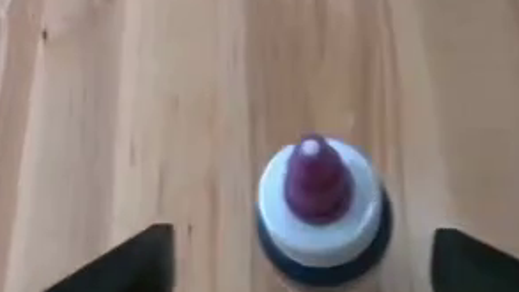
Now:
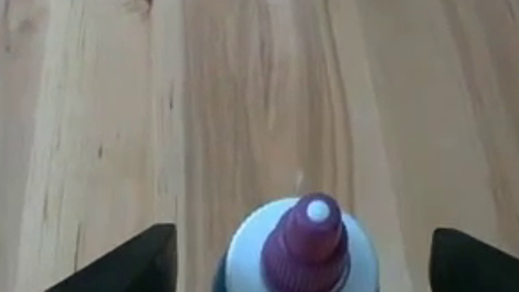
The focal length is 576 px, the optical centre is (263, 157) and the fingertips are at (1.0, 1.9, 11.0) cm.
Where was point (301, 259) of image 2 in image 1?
[309, 187]
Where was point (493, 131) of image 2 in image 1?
out of view
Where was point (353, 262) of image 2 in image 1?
[356, 185]
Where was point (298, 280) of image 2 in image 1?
[310, 203]
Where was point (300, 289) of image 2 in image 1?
[313, 210]
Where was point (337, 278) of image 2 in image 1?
[341, 199]
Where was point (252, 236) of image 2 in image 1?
[276, 172]
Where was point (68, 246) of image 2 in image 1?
[152, 183]
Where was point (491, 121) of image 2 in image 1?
out of view
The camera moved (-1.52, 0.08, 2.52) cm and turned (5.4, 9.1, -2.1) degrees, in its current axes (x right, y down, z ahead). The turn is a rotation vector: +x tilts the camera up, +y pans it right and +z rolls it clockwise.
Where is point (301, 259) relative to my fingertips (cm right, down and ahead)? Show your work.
Match in image 1: (309, 187)
Lens distortion: small
With the camera's turn undone = (309, 187) rotated by (-5.4, -9.1, 2.1) degrees = (215, 242)
Disparity in x = 215 − 301 = -86 px
Pixels from centre = 215 − 263 = -48 px
Depth = (focal length × move right − pixels from centre × move ahead) ÷ disparity = (576 × (-1.52) − (-48) × 2.52) ÷ (-86) = (-875.52 − (-120.96)) ÷ (-86) = -754.56 ÷ (-86) = 8.8 cm
Right of the camera = (x − centre x) × depth ÷ focal length = (301 − 263) × 8.8 ÷ 576 = 0.6 cm
Down from the camera = (y − centre y) × depth ÷ focal length = (259 − 157) × 8.8 ÷ 576 = 1.6 cm
From the fingertips = (right, down, depth) − fingertips = (0.6, 1.6, 8.8) − (1.0, 1.9, 11.0) = (-0.4, -0.3, -2.2) cm
Between the fingers? maybe
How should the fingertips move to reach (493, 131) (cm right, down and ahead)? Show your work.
Match in image 1: out of view, so can't triangulate
Estimated depth ≈ 22.2 cm
Right of the camera = (x − centre x) × depth ÷ focal length = (493 − 263) × 22.2 ÷ 576 = 8.9 cm
Down from the camera = (y − centre y) × depth ÷ focal length = (131 − 157) × 22.2 ÷ 576 = -1.0 cm
From the fingertips = (right, down, depth) − fingertips = (8.9, -1.0, 22.2) − (1.0, 1.9, 11.0) = (7.9, -2.9, 11.2) cm
Between the fingers? no
